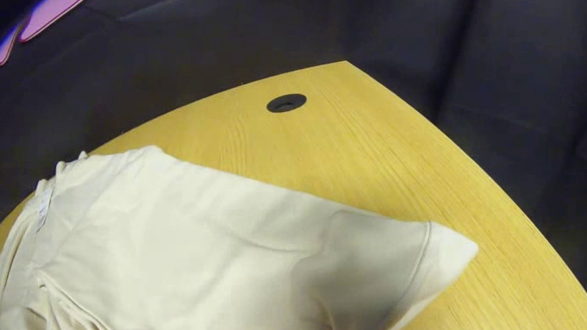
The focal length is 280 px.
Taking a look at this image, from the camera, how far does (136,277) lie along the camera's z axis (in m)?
0.189

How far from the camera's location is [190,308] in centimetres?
16.0

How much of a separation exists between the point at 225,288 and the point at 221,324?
29 mm

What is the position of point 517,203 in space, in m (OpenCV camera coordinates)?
(0.435, 0.065, 0.409)

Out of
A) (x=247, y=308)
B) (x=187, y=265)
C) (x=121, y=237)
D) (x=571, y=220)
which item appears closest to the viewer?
(x=247, y=308)

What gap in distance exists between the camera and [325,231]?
7.24 inches

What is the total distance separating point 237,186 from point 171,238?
0.259 feet

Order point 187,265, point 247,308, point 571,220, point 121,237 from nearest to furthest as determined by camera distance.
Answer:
point 247,308
point 187,265
point 121,237
point 571,220

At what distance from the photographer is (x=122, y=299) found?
170mm

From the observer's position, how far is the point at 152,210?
252 millimetres

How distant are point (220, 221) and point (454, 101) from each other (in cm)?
45.8

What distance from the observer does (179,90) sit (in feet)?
1.509

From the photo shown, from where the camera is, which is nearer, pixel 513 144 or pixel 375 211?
pixel 375 211

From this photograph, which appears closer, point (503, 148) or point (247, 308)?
point (247, 308)

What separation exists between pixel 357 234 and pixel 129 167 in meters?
0.296

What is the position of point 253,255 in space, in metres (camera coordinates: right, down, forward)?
(-0.030, 0.071, 0.186)

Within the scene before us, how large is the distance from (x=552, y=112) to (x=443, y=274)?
411 millimetres

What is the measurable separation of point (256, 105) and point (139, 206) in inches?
8.99

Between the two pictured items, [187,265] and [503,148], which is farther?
[503,148]

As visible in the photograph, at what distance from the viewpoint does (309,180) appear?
0.811 feet

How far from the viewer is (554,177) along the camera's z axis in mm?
327

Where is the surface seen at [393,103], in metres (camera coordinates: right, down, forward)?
(0.121, -0.092, 0.327)

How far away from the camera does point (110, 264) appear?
0.199 meters
